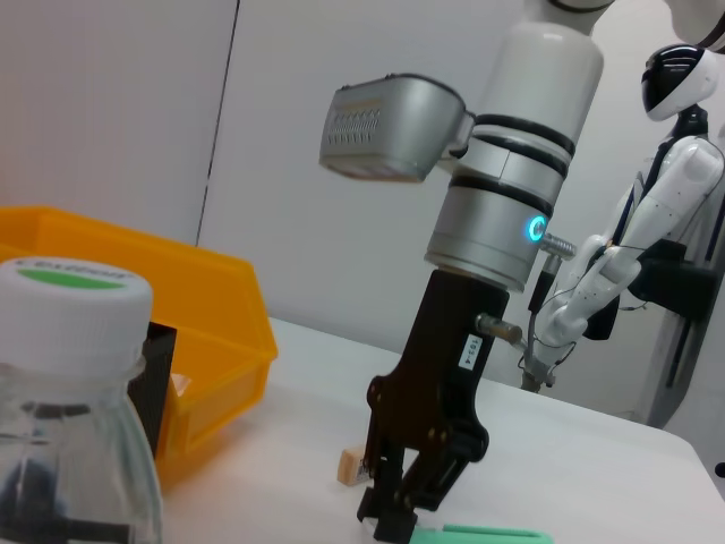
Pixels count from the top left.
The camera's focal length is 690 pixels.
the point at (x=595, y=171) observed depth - 2.374 meters
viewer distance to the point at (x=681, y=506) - 0.546 meters
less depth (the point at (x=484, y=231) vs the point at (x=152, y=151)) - The point at (x=484, y=231)
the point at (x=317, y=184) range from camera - 0.813 meters
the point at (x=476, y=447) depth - 0.355 meters
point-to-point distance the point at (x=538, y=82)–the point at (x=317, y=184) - 0.472 meters
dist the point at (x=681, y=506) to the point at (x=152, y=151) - 0.583 meters
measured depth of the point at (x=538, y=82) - 0.362 meters
